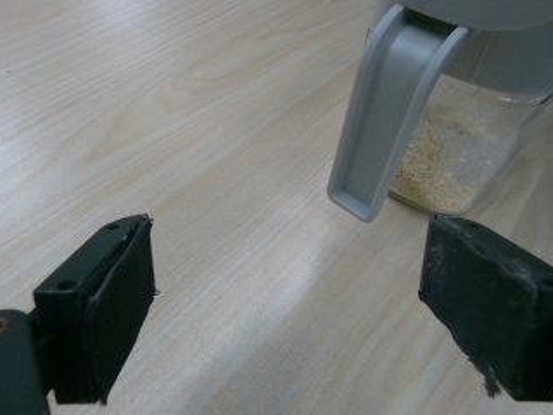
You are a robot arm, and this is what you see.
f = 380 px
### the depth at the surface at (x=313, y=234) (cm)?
Depth: 17.0 cm.

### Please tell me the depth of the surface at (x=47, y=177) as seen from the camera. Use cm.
Somewhere near 18.6 cm.

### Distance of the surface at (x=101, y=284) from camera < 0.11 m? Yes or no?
Yes.

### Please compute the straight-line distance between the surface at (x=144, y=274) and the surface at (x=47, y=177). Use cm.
That's roughly 13.2 cm.

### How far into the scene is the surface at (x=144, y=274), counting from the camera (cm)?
Looks like 9.0 cm.

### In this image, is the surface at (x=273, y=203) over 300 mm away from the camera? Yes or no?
No.

